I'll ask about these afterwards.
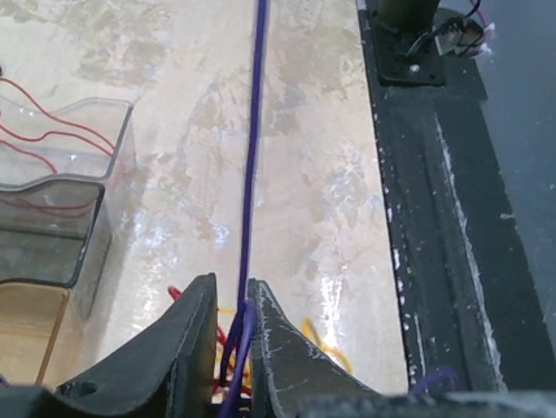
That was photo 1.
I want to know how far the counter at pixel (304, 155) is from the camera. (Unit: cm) 47 cm.
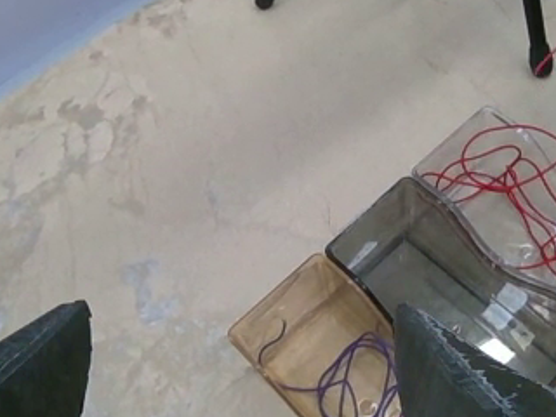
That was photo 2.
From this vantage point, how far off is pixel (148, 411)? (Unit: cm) 47 cm.
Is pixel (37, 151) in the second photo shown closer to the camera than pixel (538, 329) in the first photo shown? Nope.
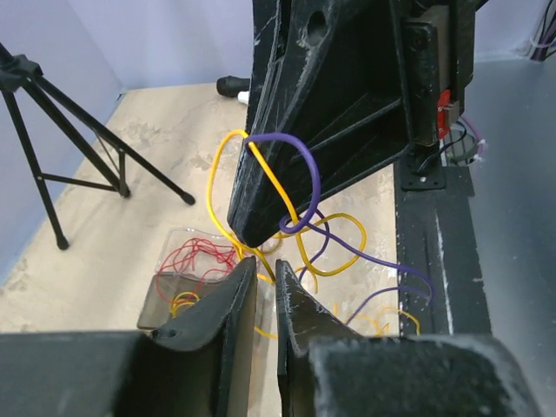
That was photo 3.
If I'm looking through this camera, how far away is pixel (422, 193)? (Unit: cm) 56 cm.
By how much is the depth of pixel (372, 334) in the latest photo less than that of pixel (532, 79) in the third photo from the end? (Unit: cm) 10 cm.
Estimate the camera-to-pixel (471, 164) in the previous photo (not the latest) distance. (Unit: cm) 53 cm.
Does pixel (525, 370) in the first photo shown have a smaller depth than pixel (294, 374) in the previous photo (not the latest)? Yep.
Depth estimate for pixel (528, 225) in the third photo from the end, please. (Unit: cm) 44 cm.
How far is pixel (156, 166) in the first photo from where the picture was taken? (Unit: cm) 44 cm.
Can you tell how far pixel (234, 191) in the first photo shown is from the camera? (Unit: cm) 43 cm.
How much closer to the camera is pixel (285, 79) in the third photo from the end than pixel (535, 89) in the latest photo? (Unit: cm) 13 cm.
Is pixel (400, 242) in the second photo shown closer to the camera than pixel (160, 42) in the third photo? Yep.
